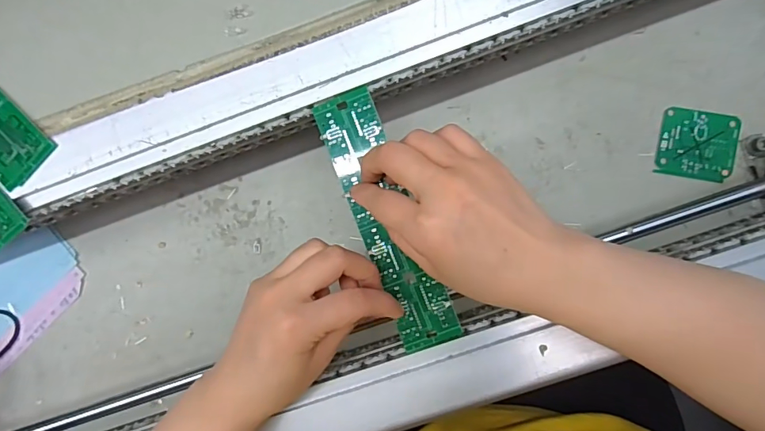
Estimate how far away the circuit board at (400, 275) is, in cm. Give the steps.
Edges: (337, 94), (435, 346)
Physical span ≈ 18.9 cm
Span in the image = sqrt((435 - 337)^2 + (346 - 94)^2) = 270 px
Focal length ≈ 460 px
Distance from the camera = focal length * physical span / span in the image = 460 * 18.9 / 270 = 32.2 cm
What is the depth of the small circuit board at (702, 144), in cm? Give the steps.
Edges: (658, 137), (737, 150)
Physical span ≈ 7.0 cm
Span in the image = sqrt((737 - 658)^2 + (150 - 137)^2) = 80 px
Distance from the camera = focal length * physical span / span in the image = 460 * 7.0 / 80 = 40.2 cm
